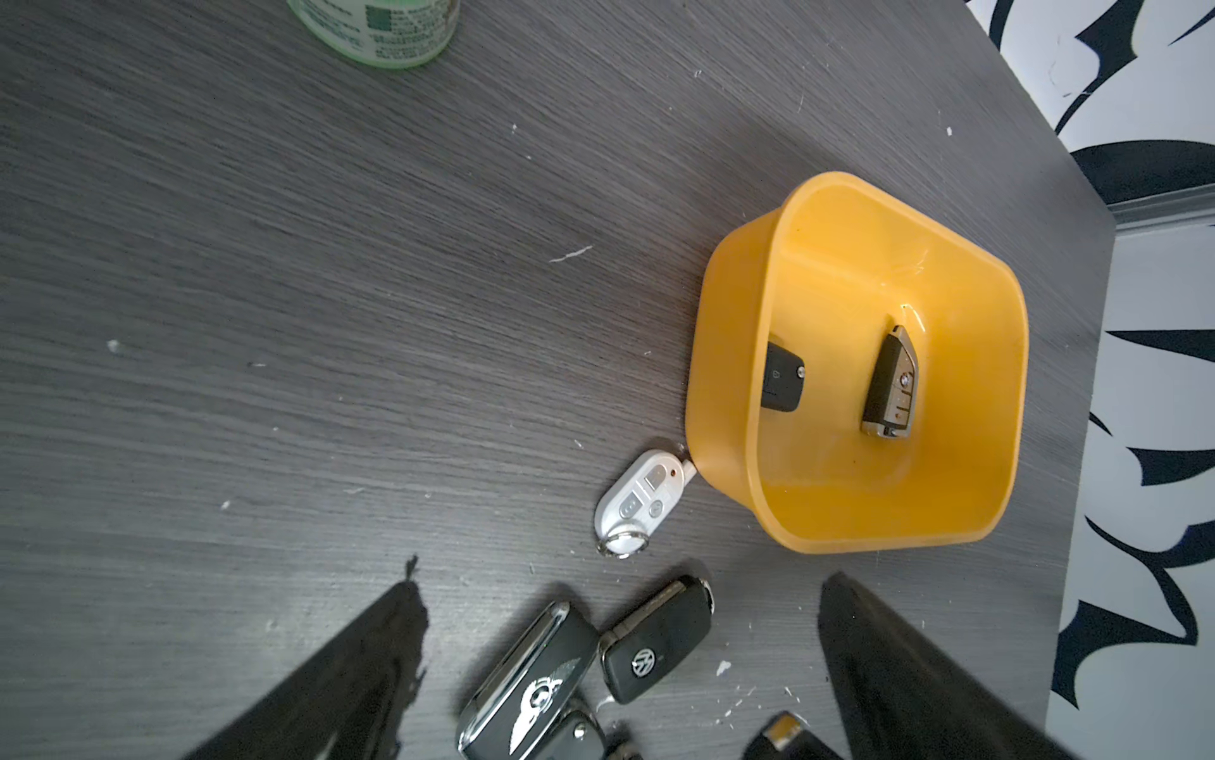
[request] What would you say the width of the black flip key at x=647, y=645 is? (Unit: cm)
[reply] Probably around 3.5 cm.
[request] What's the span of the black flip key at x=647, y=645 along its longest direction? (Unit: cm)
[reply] Roughly 6.7 cm.
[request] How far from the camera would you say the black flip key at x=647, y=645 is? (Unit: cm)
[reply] 21.0 cm or so.
